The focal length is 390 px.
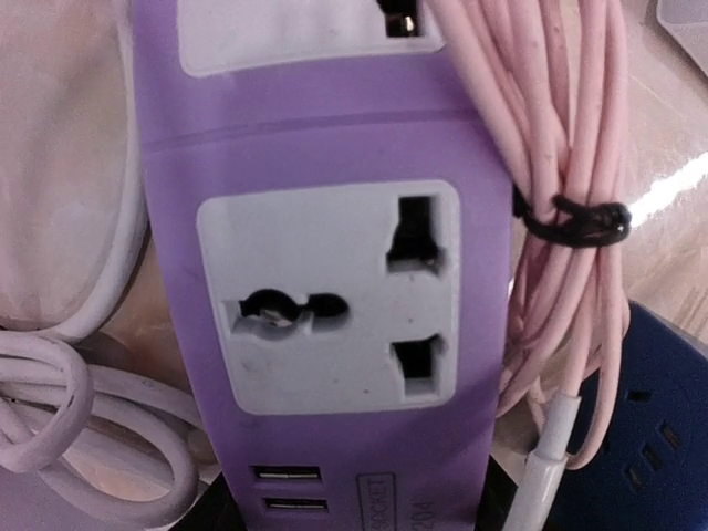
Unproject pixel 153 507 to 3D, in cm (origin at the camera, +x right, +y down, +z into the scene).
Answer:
(-4.7, 5.6, 7.1)

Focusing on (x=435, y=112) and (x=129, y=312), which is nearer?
(x=435, y=112)

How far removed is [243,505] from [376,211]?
62 mm

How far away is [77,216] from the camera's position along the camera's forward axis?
81 mm

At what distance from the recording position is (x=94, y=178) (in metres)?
0.078

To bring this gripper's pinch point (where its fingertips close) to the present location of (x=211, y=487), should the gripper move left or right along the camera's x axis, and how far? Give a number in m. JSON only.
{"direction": "left", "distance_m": 0.032}

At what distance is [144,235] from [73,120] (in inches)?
1.38

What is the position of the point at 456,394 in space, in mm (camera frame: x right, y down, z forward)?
(16, 20, 57)

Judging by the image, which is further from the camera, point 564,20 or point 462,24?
point 564,20

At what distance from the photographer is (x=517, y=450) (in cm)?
10.5

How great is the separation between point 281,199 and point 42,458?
8.3cm

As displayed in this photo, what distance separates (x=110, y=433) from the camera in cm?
9.3

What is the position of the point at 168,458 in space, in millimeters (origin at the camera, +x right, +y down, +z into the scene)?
(-49, 50, 85)

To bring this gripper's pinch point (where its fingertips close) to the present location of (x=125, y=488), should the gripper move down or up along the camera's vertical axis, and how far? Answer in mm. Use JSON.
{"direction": "down", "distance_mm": 36}

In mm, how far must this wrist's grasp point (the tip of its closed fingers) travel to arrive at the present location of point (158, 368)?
60

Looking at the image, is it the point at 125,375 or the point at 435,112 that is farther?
the point at 125,375

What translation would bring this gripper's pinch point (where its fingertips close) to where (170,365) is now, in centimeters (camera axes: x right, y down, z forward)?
(-5.1, -2.4, 0.1)

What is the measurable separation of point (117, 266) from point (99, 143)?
30 mm

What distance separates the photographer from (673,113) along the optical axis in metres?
0.070

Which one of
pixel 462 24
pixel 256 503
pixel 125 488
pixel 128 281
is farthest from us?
pixel 125 488

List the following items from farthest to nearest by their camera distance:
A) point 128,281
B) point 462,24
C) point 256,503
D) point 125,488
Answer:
point 125,488, point 128,281, point 256,503, point 462,24

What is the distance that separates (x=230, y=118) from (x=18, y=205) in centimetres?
8.6

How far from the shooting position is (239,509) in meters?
0.068

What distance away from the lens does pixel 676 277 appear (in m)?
0.085

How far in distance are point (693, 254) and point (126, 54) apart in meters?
0.155

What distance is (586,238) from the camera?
4.7 centimetres

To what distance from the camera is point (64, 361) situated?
0.080 m
